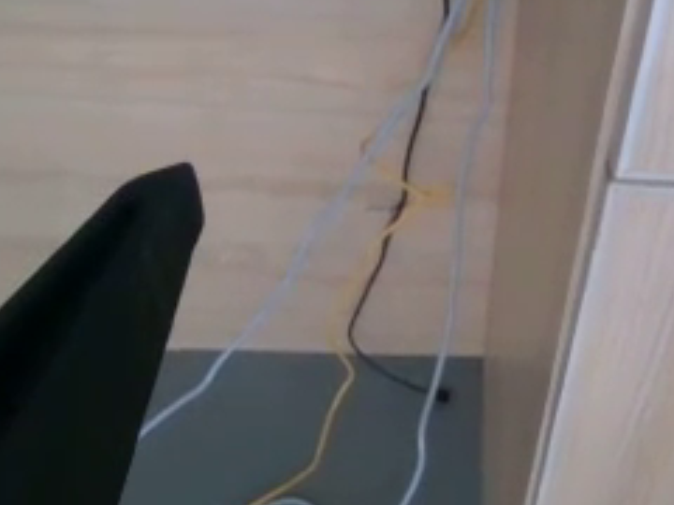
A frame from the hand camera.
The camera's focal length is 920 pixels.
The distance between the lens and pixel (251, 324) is 1.285 meters.
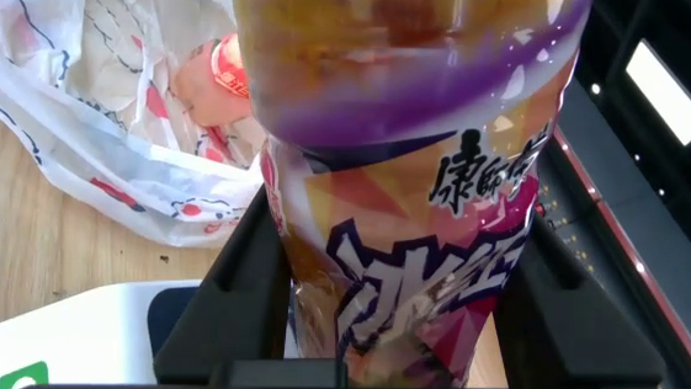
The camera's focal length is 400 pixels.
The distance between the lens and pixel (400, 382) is 0.096 meters.
